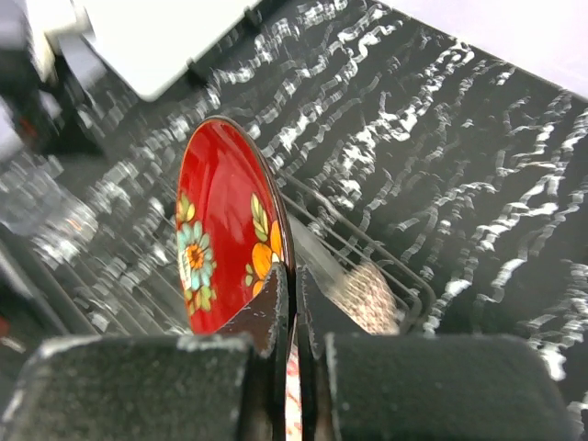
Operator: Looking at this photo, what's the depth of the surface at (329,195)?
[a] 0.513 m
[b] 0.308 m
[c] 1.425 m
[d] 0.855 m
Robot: a
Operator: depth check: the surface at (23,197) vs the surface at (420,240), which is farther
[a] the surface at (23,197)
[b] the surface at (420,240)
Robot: a
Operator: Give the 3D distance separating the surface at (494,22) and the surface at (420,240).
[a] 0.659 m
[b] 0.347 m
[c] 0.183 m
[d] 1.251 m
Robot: b
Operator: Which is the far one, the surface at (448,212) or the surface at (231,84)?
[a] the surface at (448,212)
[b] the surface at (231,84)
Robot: b
